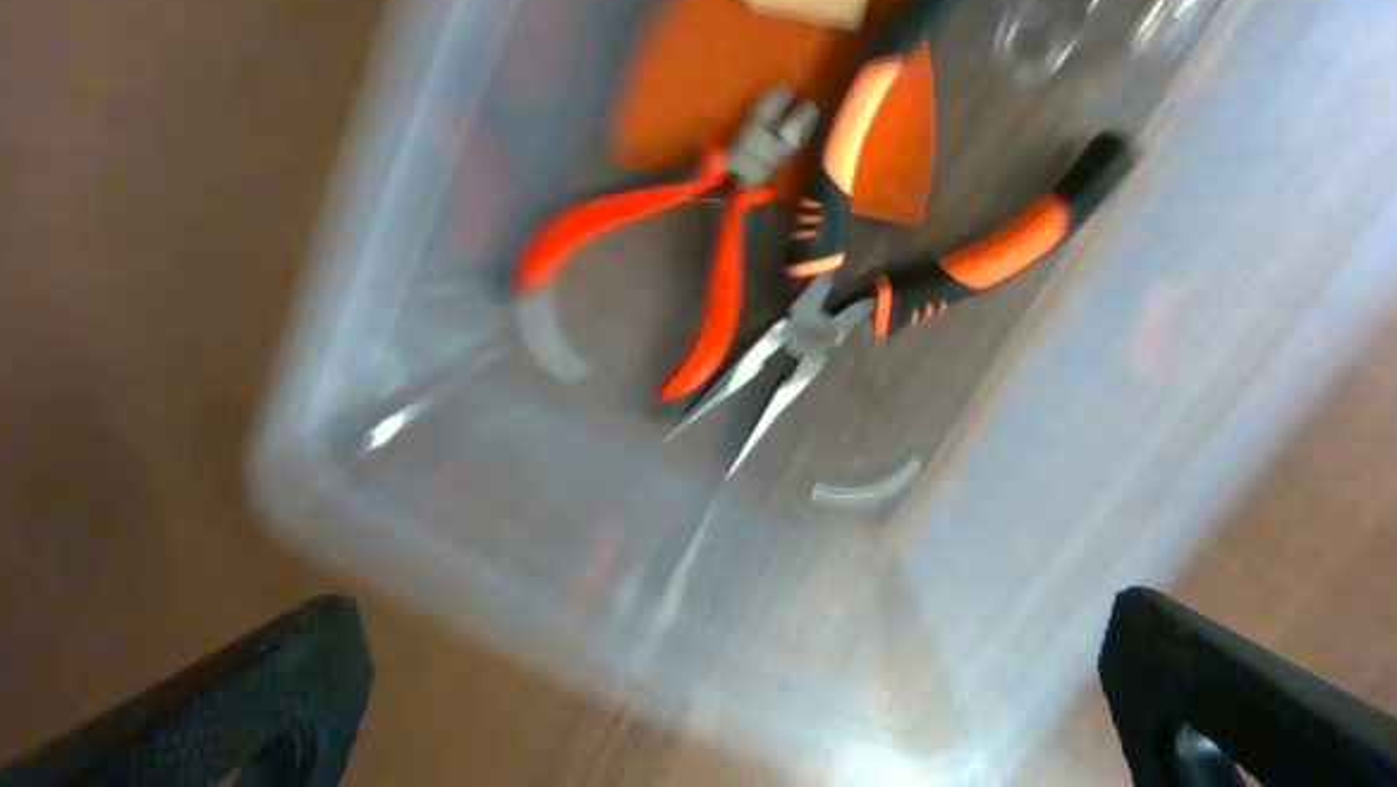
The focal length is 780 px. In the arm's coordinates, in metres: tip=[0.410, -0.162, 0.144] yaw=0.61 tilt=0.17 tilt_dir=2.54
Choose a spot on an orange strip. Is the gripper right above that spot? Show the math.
Orange strip: at (996, 259)
Where the gripper would land: (771, 324)
Error right in the picture ≈ 0.065 m
Error up in the picture ≈ 0.023 m
Picture right, in the arm's axes = (cos(yaw), sin(yaw)) = (cos(0.61), sin(0.61)) = (0.820, 0.573)
Picture up, in the arm's axes = (-sin(yaw), cos(yaw)) = (-0.573, 0.820)
Move = error right × picture right + error up × picture up = 0.065 × (0.820, 0.573) + 0.023 × (-0.573, 0.820) = (0.040, 0.056) m
Target = tip + move = (0.410, -0.162) + (0.040, 0.056) = (0.450, -0.106) m
Length of the move = √(0.040² + 0.056²) = 0.069 m
Lined up (within 0.02 m)? 0.069 ≥ 0.02, so no
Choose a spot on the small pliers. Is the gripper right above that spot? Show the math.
Small pliers: at (773, 137)
Where the gripper would land: (771, 324)
Error right in the picture ≈ -0.001 m
Error up in the picture ≈ 0.057 m
Picture right, in the arm's axes = (cos(yaw), sin(yaw)) = (cos(0.61), sin(0.61)) = (0.820, 0.573)
Picture up, in the arm's axes = (-sin(yaw), cos(yaw)) = (-0.573, 0.820)
Move = error right × picture right + error up × picture up = -0.001 × (0.820, 0.573) + 0.057 × (-0.573, 0.820) = (-0.033, 0.046) m
Target = tip + move = (0.410, -0.162) + (-0.033, 0.046) = (0.377, -0.116) m
Length of the move = √((-0.033)² + 0.046²) = 0.057 m
Lined up (within 0.02 m)? 0.057 ≥ 0.02, so no
